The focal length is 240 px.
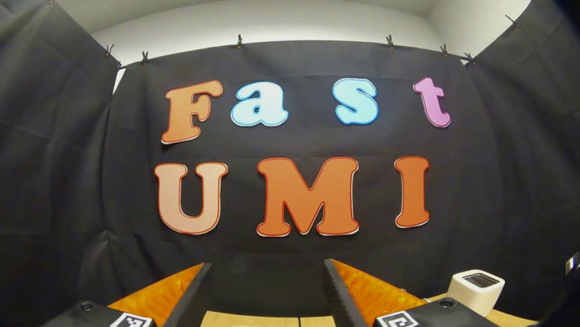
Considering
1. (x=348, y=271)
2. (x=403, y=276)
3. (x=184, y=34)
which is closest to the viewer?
(x=348, y=271)

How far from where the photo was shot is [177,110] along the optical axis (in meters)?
0.829

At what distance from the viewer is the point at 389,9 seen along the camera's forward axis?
1986 mm

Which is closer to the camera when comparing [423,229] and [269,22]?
[423,229]

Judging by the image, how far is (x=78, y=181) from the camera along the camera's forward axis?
54.3 cm

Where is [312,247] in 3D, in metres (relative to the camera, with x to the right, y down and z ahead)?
(0.076, 0.302, 0.681)

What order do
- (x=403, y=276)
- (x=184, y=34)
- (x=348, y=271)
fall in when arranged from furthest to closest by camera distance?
(x=184, y=34) > (x=403, y=276) > (x=348, y=271)

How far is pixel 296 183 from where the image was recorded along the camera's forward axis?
72.4cm

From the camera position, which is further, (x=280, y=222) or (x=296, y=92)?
(x=296, y=92)

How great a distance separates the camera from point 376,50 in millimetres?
926

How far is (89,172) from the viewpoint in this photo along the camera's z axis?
2.013ft

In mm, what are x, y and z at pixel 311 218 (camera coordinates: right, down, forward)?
(69, 194, 694)

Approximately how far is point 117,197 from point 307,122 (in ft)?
2.633

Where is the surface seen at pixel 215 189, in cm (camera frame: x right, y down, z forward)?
(-24.9, 10.1, 73.1)

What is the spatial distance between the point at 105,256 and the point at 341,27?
2.561m

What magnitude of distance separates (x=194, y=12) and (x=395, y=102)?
2.392 m

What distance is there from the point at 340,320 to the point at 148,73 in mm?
1271

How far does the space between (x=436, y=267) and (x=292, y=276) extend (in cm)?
54.4

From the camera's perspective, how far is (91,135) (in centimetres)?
64.9

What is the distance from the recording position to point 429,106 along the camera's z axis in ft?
2.664

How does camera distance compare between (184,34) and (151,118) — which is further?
(184,34)

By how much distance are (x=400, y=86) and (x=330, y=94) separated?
12.95 inches

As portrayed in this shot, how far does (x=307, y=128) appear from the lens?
0.786m
